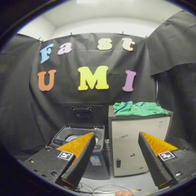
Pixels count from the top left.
(1) How far apart are the green shirt at (138,108) and the spot at (126,91) in real space, point to point?
A: 16.9 centimetres
B: 58.5 centimetres
C: 31.4 centimetres
D: 108.7 centimetres
Solution: B: 58.5 centimetres
(2) Where along the depth axis is the spot at (126,91), counting from the camera?
A: 101.3 centimetres
B: 52.5 centimetres
Solution: A: 101.3 centimetres
(3) I want the depth gap: how far behind the spot at (159,122) is the green shirt at (138,108)?
A: 38.8 centimetres
B: 9.9 centimetres
C: 76.8 centimetres
D: 19.6 centimetres
Solution: B: 9.9 centimetres
